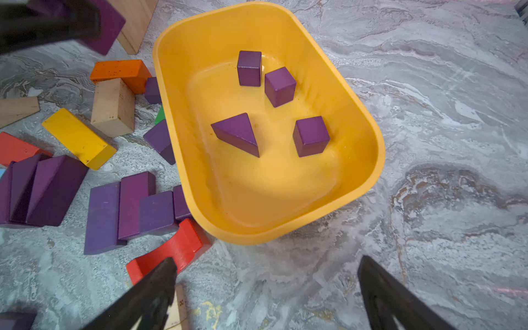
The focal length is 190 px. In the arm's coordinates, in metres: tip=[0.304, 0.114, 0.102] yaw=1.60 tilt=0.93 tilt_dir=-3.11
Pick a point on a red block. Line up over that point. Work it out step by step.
Red block: at (189, 243)
Going straight down, the gripper lands at: (265, 265)
Offset right in the image ~ -0.065 m
Offset up in the image ~ 0.015 m
Image right, in the arm's axes = (cos(yaw), sin(yaw)) = (cos(1.60), sin(1.60)) = (-0.029, 1.000)
Image up, in the arm's axes = (-sin(yaw), cos(yaw)) = (-1.000, -0.029)
Move = offset right * image right + offset up * image up = -0.065 * (-0.029, 1.000) + 0.015 * (-1.000, -0.029) = (-0.013, -0.065) m
Goal = tip + move = (0.304, 0.114) + (-0.013, -0.065) = (0.291, 0.049) m
Distance to move = sqrt((-0.013)**2 + (-0.065)**2) = 0.066 m
Already lined up (within 0.02 m)? 0.066 >= 0.02, so no
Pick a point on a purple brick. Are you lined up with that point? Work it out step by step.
Purple brick: at (138, 184)
Going straight down, the gripper lands at: (265, 265)
Offset right in the image ~ -0.132 m
Offset up in the image ~ 0.068 m
Image right, in the arm's axes = (cos(yaw), sin(yaw)) = (cos(1.60), sin(1.60)) = (-0.029, 1.000)
Image up, in the arm's axes = (-sin(yaw), cos(yaw)) = (-1.000, -0.029)
Move = offset right * image right + offset up * image up = -0.132 * (-0.029, 1.000) + 0.068 * (-1.000, -0.029) = (-0.064, -0.134) m
Goal = tip + move = (0.304, 0.114) + (-0.064, -0.134) = (0.240, -0.020) m
Distance to move = sqrt((-0.064)**2 + (-0.134)**2) = 0.148 m
Lined up (within 0.02 m)? 0.148 >= 0.02, so no
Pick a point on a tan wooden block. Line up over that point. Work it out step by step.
Tan wooden block: at (114, 99)
Going straight down, the gripper lands at: (265, 265)
Offset right in the image ~ -0.178 m
Offset up in the image ~ 0.160 m
Image right, in the arm's axes = (cos(yaw), sin(yaw)) = (cos(1.60), sin(1.60)) = (-0.029, 1.000)
Image up, in the arm's axes = (-sin(yaw), cos(yaw)) = (-1.000, -0.029)
Move = offset right * image right + offset up * image up = -0.178 * (-0.029, 1.000) + 0.160 * (-1.000, -0.029) = (-0.155, -0.183) m
Goal = tip + move = (0.304, 0.114) + (-0.155, -0.183) = (0.149, -0.069) m
Distance to move = sqrt((-0.155)**2 + (-0.183)**2) = 0.240 m
Already lined up (within 0.02 m)? 0.240 >= 0.02, so no
